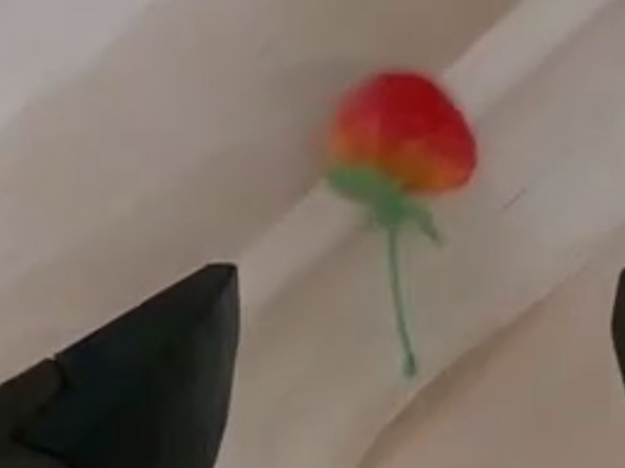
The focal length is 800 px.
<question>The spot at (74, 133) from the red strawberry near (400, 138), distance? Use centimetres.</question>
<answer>approx. 6.1 cm</answer>
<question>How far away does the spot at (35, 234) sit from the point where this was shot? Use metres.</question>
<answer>approx. 0.148 m</answer>
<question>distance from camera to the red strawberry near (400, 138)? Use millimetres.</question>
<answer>approx. 133 mm</answer>
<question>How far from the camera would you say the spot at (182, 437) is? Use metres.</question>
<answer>approx. 0.096 m</answer>
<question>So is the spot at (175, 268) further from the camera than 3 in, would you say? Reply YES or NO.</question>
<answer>YES</answer>
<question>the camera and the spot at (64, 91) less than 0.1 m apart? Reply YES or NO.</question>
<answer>NO</answer>
